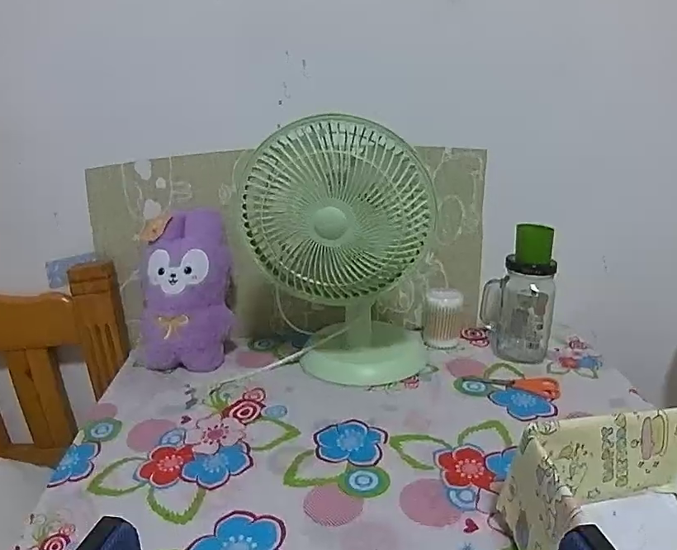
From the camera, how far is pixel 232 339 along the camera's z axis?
2.503 feet

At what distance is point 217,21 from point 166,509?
622 mm

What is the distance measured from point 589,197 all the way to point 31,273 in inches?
35.43

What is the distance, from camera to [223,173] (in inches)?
27.88

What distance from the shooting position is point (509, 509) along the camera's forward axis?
353 millimetres

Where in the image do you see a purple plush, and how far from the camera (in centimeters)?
[184,294], 64.9 centimeters

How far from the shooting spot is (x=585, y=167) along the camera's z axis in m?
0.73

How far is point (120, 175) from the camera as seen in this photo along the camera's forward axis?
0.70 meters

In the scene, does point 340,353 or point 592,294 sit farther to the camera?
point 592,294

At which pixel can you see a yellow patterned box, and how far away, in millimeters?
[642,514], 350 millimeters

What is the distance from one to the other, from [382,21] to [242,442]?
584 millimetres

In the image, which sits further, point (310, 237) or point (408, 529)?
point (310, 237)

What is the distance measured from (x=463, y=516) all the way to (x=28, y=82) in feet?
2.67

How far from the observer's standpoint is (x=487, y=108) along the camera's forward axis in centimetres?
70.7

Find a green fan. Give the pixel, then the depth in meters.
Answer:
(341, 245), 0.528 meters

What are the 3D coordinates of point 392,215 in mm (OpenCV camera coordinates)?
(55, -62, 518)

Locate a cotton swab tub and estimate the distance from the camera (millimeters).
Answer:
(441, 319), 707 millimeters

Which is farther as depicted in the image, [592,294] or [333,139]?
[592,294]

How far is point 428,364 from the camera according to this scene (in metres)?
0.66

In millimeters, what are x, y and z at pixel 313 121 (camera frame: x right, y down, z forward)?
(-26, -159, 509)

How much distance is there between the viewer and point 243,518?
15.40 inches
